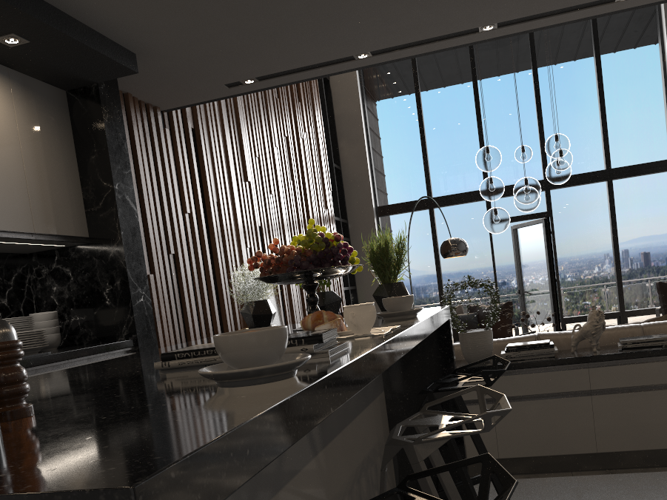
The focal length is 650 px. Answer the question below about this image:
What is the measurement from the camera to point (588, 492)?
107 inches

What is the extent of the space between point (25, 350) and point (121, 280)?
641 mm

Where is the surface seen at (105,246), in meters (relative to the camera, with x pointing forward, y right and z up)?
(3.66, -1.26, 0.01)

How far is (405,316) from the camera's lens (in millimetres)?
1998

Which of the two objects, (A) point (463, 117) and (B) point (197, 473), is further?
(A) point (463, 117)

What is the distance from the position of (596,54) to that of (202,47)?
7.53 m

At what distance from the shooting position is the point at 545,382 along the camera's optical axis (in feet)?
12.5

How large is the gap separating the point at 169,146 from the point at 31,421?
13.2ft

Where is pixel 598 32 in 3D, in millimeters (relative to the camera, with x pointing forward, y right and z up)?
(9643, 3760, 3044)

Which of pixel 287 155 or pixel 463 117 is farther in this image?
pixel 463 117

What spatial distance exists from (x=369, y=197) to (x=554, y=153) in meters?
4.59

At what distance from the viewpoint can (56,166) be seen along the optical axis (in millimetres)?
3536

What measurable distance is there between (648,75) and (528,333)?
6494 millimetres

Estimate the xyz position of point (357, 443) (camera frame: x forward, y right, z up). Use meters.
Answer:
(2.06, 0.08, -0.63)

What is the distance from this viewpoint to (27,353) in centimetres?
322

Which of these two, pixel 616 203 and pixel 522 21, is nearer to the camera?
pixel 522 21

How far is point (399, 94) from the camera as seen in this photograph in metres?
10.4

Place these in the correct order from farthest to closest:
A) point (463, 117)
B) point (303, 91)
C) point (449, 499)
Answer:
point (463, 117) > point (303, 91) > point (449, 499)

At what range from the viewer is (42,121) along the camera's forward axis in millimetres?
3497

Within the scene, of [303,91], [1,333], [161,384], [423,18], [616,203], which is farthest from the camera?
[616,203]

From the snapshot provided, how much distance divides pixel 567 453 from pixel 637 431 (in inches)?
16.4

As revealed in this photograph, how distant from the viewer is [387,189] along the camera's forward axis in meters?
10.4

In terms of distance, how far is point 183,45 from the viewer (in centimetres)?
360
